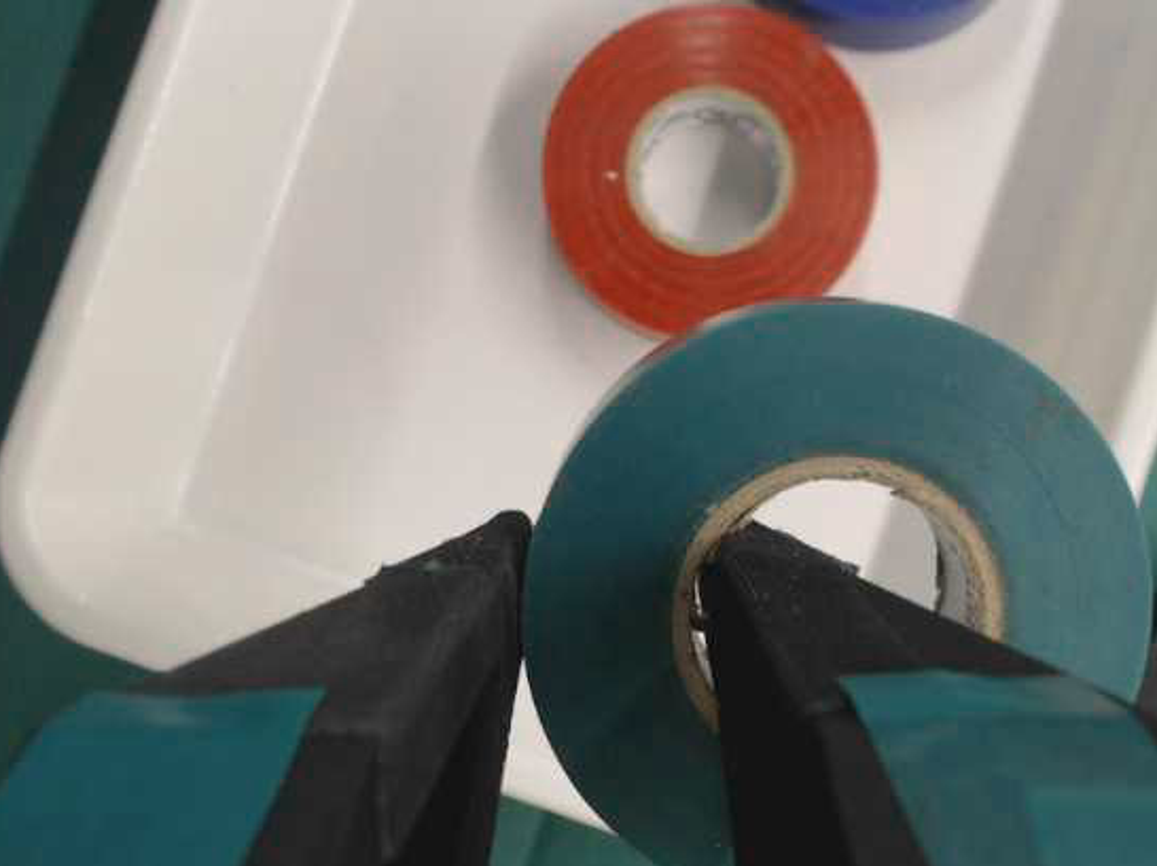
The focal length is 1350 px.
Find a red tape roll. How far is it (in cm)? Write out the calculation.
Location: (749, 62)
Opposite edges: (548, 205), (867, 119)
Span in pixels = sqrt((867 - 548)**2 + (205 - 119)**2) = 330 px
True span ~ 7.2 cm
Distance from the camera = focal length * true span / span in pixels = 1350 * 7.2 / 330 = 29.5 cm
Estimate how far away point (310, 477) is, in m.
0.318
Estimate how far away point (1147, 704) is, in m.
0.294
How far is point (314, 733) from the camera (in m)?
0.086
